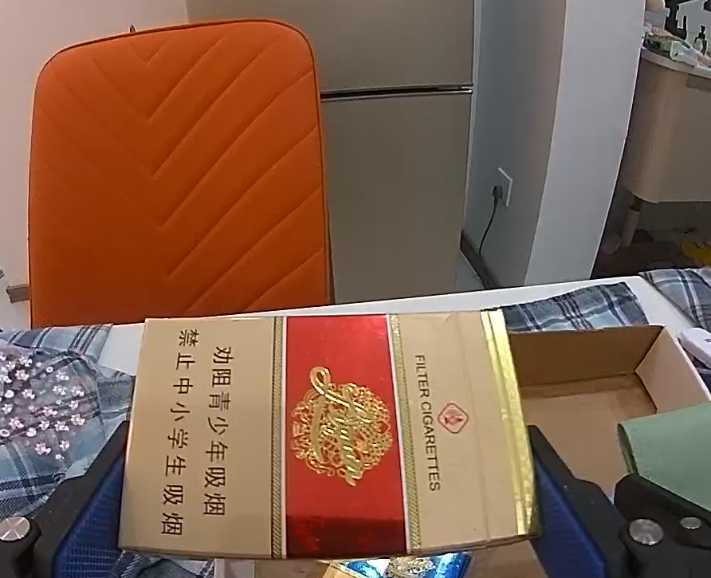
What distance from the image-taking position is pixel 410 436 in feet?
0.326

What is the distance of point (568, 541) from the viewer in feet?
0.247

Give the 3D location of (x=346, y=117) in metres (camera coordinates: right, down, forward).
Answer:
(-0.015, -0.324, 0.890)

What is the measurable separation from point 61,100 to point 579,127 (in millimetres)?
1081

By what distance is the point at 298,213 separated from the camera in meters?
0.449

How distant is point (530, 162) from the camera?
3.935ft

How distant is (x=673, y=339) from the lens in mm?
242

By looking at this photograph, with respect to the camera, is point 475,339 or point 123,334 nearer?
point 475,339

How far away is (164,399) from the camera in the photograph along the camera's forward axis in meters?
0.101

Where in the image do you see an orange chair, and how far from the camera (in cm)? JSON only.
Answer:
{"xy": [176, 178], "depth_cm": 46.8}

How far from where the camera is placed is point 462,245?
68.02 inches

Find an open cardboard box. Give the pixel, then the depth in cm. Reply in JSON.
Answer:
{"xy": [590, 376], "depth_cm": 26.8}

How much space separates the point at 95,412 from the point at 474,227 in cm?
150.2

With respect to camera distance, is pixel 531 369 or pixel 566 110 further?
pixel 566 110

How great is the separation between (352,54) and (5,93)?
1.116m

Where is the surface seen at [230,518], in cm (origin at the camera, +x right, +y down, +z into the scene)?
(-2.4, 4.6, 8.7)

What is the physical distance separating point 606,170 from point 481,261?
0.554 meters

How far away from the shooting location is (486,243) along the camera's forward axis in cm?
155.0

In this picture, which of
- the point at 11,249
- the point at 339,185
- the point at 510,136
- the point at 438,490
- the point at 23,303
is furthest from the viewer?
the point at 23,303
